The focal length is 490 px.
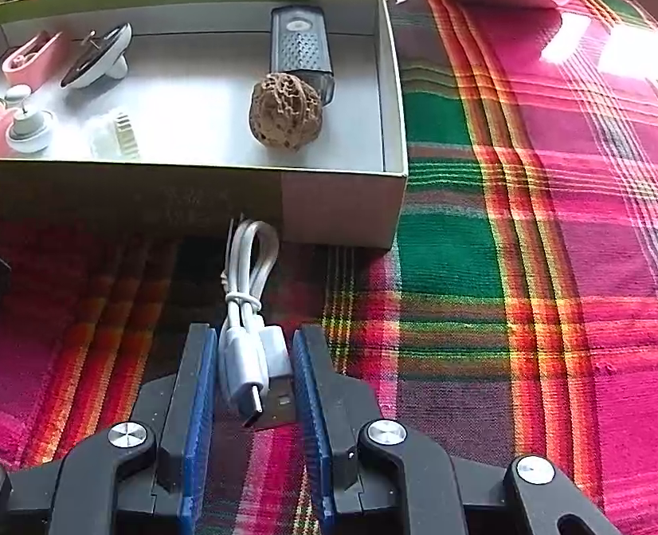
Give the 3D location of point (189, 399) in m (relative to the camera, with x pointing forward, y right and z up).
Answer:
(0.090, -0.026, -0.026)

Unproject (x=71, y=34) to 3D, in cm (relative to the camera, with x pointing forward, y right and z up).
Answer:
(24.3, -15.4, 14.1)

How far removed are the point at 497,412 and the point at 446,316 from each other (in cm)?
3.6

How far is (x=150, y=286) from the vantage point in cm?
15.8

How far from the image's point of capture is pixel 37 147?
18.4 cm

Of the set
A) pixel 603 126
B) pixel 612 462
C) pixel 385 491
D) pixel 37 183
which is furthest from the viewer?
pixel 603 126

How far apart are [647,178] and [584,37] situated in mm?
139

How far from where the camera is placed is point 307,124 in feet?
0.595

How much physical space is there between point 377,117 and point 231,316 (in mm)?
124

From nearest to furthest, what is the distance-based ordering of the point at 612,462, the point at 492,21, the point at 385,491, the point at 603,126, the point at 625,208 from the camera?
the point at 385,491 → the point at 612,462 → the point at 625,208 → the point at 603,126 → the point at 492,21

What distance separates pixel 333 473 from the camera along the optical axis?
77 millimetres

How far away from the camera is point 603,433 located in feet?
0.436

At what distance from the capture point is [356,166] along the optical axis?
0.191m

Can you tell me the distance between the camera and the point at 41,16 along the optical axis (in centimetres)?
23.2

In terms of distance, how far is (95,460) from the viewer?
71 millimetres

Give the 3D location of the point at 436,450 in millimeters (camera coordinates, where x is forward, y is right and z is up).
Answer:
(81, 19, -32)

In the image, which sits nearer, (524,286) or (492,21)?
(524,286)

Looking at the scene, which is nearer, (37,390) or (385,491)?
(385,491)

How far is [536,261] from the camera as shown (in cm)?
17.0

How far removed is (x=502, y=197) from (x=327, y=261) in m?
0.077

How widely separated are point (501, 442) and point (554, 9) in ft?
1.033

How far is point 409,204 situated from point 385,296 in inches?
1.66

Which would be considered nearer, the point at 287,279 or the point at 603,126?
the point at 287,279
